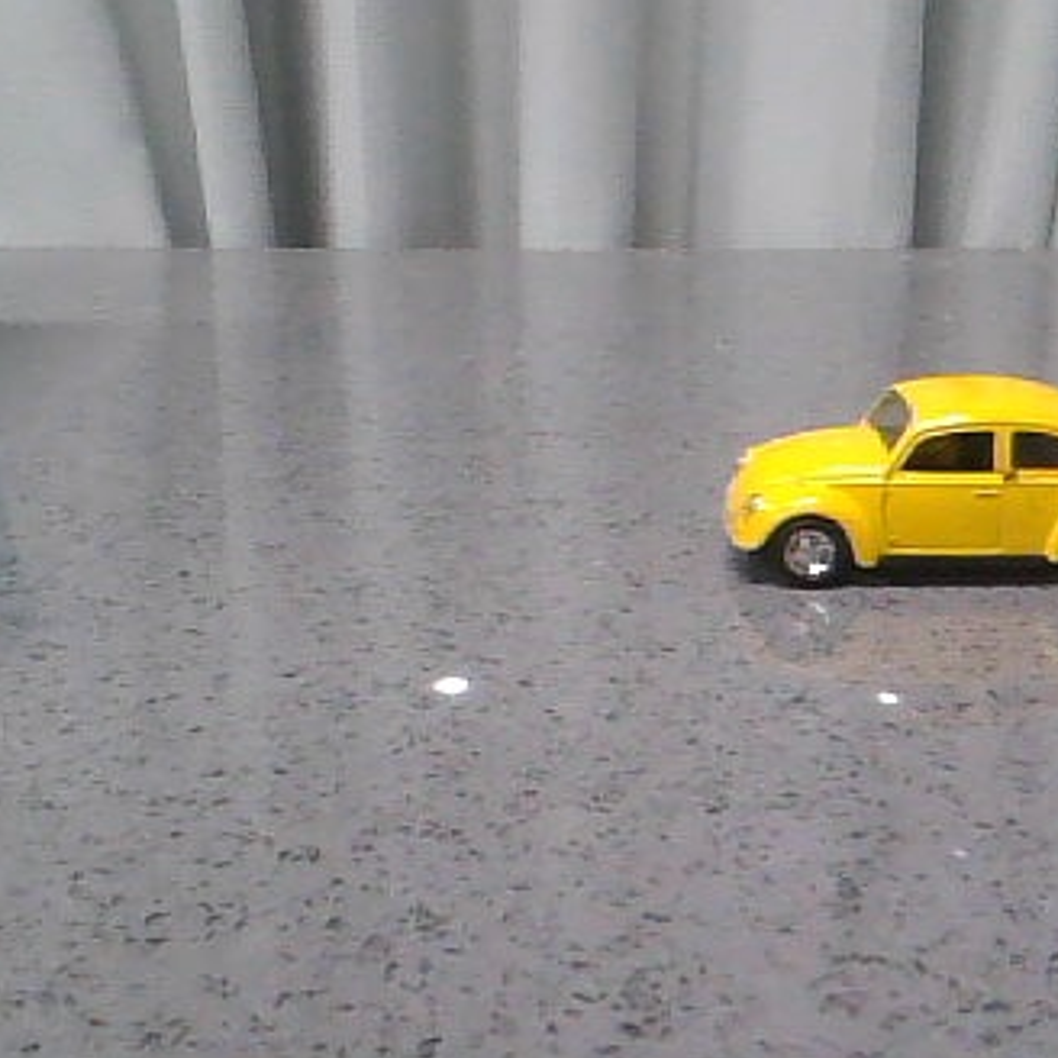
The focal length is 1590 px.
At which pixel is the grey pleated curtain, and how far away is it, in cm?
(143, 72), 78.9 cm
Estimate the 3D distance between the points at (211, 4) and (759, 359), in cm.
30.2
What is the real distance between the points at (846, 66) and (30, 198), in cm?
38.2
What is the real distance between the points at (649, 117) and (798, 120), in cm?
9.8
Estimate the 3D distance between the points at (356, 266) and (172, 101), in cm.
13.5
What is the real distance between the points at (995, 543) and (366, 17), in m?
0.50
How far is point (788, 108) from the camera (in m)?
0.74
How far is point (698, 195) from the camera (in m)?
0.80
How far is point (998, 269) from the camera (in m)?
0.75
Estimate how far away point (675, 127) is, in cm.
80.7
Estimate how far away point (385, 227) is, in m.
0.76
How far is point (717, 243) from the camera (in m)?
0.79
